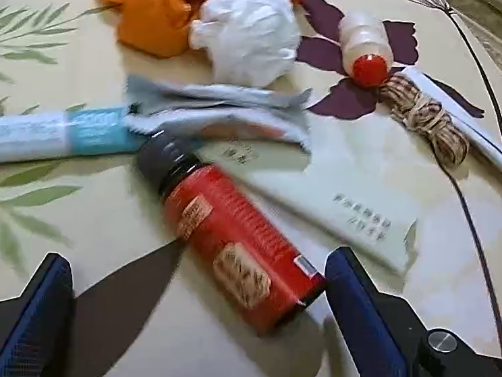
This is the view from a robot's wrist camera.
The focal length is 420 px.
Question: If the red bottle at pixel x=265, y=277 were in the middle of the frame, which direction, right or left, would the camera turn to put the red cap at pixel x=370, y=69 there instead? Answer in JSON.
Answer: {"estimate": "right"}

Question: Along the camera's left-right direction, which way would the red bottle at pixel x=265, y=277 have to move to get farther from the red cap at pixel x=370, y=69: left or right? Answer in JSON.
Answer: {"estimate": "left"}

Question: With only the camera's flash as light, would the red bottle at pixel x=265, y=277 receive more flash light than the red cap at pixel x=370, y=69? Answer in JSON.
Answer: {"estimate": "yes"}

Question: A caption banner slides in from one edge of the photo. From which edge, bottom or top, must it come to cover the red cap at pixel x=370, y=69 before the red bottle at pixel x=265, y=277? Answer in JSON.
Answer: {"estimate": "top"}

